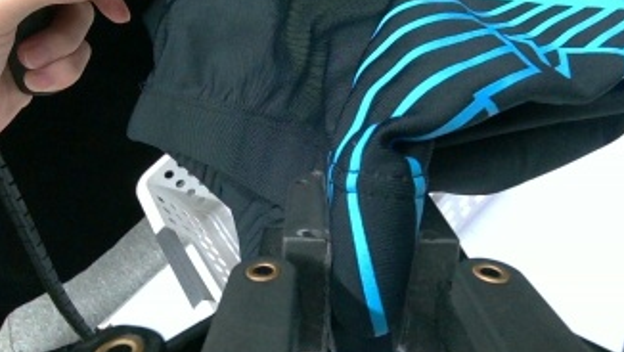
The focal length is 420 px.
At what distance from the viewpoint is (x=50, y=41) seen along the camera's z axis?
19.6 cm

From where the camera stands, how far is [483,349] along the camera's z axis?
5.8 centimetres

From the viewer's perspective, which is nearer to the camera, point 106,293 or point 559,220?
point 559,220

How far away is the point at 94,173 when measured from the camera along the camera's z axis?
0.966 m

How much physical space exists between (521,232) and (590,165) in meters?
0.071

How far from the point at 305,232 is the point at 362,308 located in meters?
0.018

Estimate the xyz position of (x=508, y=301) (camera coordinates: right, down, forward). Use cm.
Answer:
(3.0, 1.9, 6.3)

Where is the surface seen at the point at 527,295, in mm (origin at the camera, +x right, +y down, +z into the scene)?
(34, 19, 65)

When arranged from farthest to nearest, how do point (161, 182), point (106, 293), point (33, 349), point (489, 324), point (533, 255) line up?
1. point (33, 349)
2. point (106, 293)
3. point (161, 182)
4. point (533, 255)
5. point (489, 324)

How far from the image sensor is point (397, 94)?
0.269ft

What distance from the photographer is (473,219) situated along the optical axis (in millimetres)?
314

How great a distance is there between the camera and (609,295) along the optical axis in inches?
10.09

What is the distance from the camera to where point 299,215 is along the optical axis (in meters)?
0.085

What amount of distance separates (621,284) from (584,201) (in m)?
0.059

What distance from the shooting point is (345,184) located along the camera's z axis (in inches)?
3.09

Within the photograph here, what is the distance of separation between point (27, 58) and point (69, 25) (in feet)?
0.082

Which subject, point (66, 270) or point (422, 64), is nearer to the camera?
point (422, 64)

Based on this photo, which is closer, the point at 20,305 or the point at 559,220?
the point at 559,220

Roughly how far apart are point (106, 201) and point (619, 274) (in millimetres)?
1055

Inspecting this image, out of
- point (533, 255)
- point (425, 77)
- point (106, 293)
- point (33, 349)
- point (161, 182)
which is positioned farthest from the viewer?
point (33, 349)

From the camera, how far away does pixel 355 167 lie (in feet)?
0.257

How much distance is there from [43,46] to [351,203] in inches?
7.53

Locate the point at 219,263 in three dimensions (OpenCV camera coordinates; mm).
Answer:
(-79, 74, 353)
